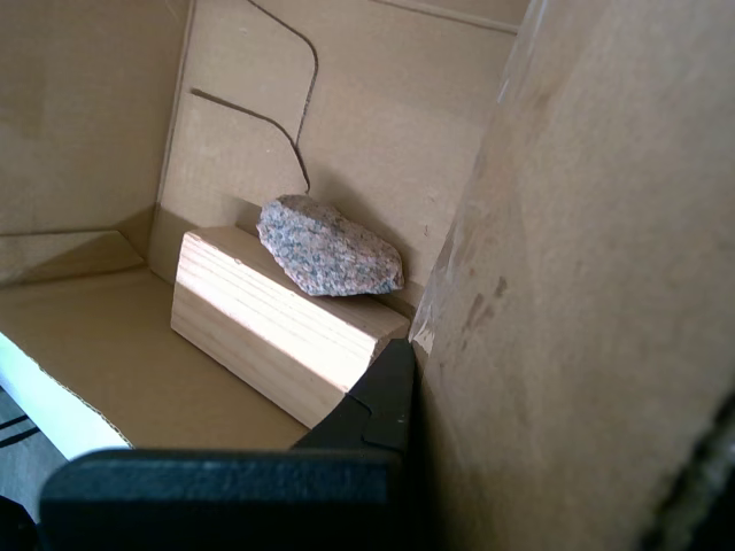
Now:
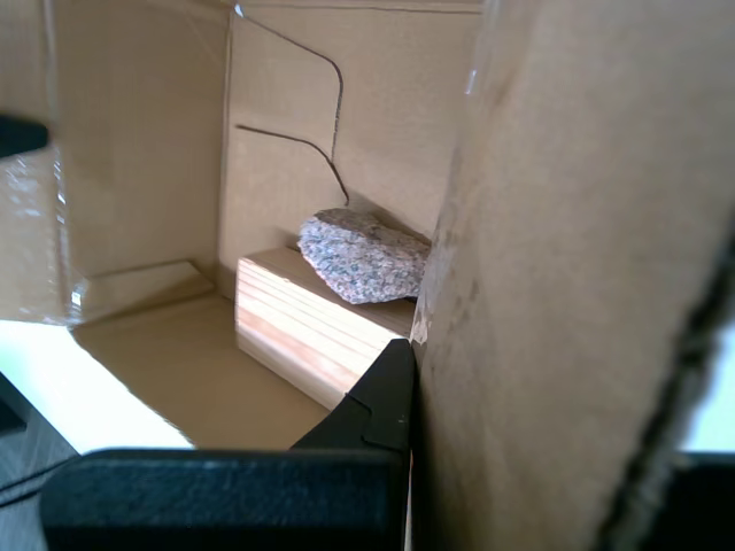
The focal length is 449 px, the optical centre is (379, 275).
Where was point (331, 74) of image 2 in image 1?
[306, 55]
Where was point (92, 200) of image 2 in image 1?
[12, 147]
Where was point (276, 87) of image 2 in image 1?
[242, 58]
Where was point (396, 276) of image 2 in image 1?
[359, 271]
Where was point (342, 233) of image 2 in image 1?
[306, 221]
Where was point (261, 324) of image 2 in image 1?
[202, 305]
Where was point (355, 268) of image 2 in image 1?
[317, 258]
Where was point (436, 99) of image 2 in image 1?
[416, 100]
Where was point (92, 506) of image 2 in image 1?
on the gripper
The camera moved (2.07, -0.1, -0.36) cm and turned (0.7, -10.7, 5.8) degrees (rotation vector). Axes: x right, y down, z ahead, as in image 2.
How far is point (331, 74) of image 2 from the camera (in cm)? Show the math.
Same point in image 1: (306, 55)
Lens distortion: small
Without the rotation = (306, 55) rotated by (-0.7, 10.7, -5.8) degrees = (370, 70)
Shift in x = 370 - 331 = 39 px
Pixels from centre = 370 - 379 = -9 px
Depth = (focal length * move right - pixels from centre * move ahead) / shift = (449 * 2.07 - (-9) * (-0.36)) / 39 = (929.43 - 3.24) / 39 = 926.19 / 39 = 23.7 cm
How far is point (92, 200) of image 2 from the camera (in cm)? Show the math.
Same point in image 1: (12, 147)
Lens distortion: too large to triangulate
Depth by eye ~ 24.6 cm
